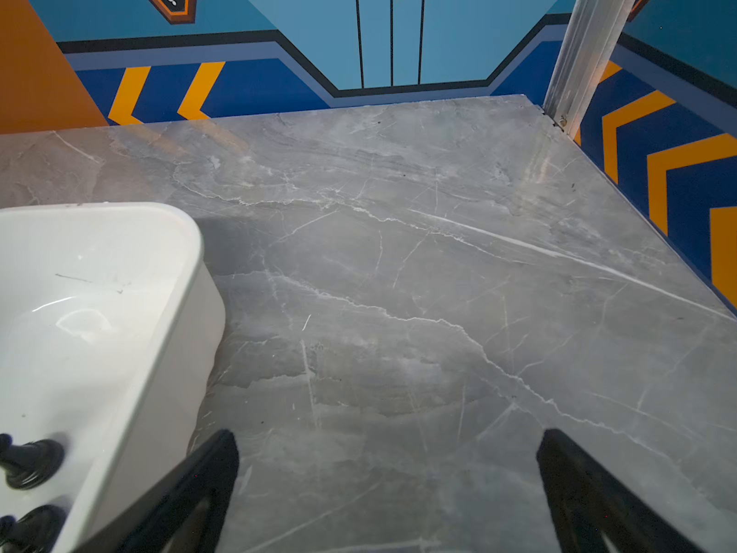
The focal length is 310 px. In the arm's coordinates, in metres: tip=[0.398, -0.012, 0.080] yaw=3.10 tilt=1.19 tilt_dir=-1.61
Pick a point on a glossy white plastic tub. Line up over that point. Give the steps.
Glossy white plastic tub: at (91, 309)
Going straight down, the gripper lands at: (386, 486)
Offset right in the picture ≈ -0.197 m
Offset up in the picture ≈ 0.096 m
Picture right, in the arm's axes = (cos(yaw), sin(yaw)) = (cos(3.10), sin(3.10)) = (-0.999, 0.042)
Picture up, in the arm's axes = (-sin(yaw), cos(yaw)) = (-0.042, -0.999)
Move = offset right × picture right + offset up × picture up = -0.197 × (-0.999, 0.042) + 0.096 × (-0.042, -0.999) = (0.193, -0.104) m
New position = tip + move = (0.398, -0.012) + (0.193, -0.104) = (0.591, -0.116) m
Distance to move = √(0.193² + (-0.104)²) = 0.219 m
Already lined up (within 0.02 m)? 0.219 ≥ 0.02, so no
